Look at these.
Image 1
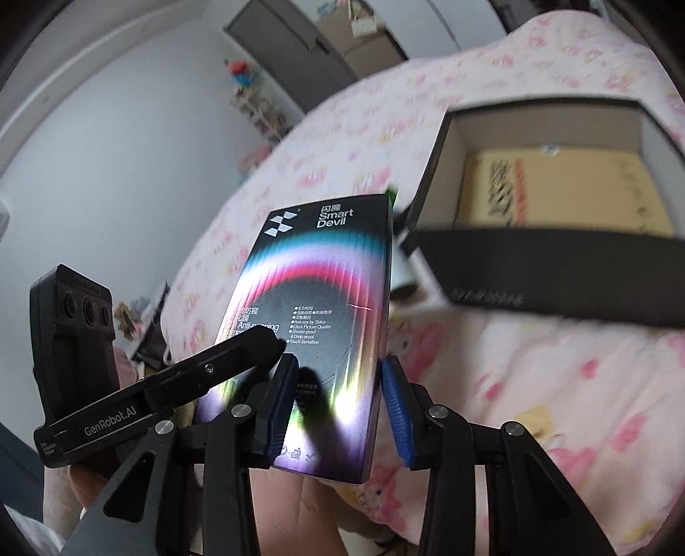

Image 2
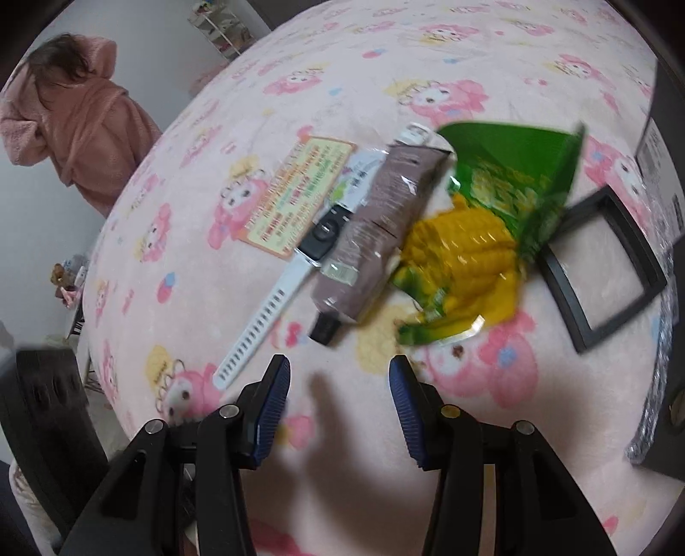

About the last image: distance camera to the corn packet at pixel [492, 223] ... 4.0 inches
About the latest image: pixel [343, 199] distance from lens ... 6.8 inches
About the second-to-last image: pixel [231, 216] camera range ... 33.2 inches
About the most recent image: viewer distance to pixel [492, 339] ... 4.3 inches
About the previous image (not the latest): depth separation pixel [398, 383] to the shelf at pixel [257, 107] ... 78.5 inches
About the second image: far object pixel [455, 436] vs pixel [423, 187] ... pixel [423, 187]
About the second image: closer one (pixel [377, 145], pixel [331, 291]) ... pixel [331, 291]
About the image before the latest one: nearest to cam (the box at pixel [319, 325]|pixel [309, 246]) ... the box at pixel [319, 325]
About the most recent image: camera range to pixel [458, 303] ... 4.3 inches
